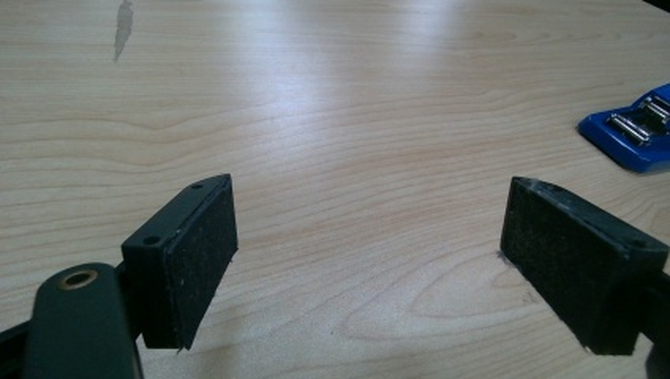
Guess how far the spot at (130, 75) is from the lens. Approx. 19.1 centimetres
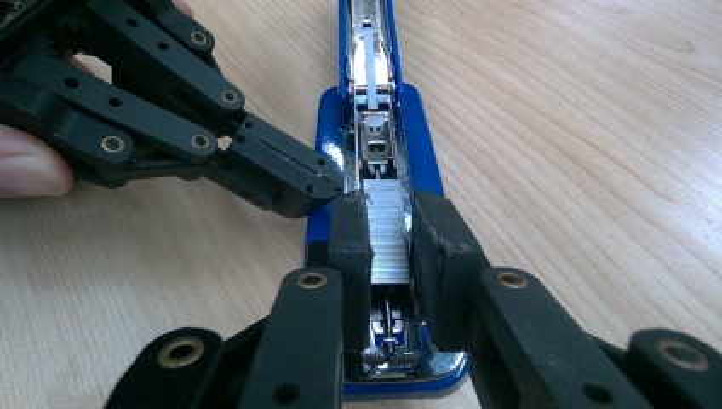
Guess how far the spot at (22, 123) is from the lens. Approx. 8.9 centimetres
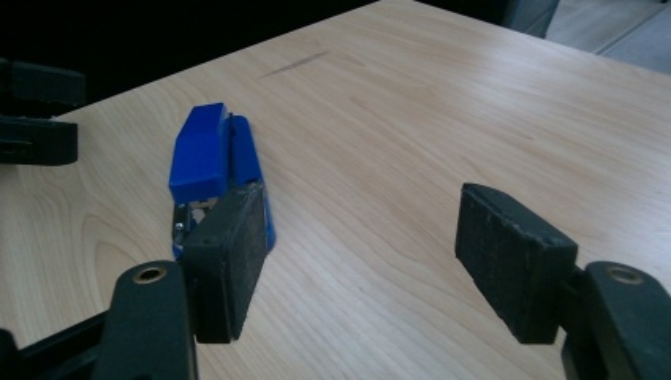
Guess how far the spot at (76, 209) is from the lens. Approx. 22.8 centimetres
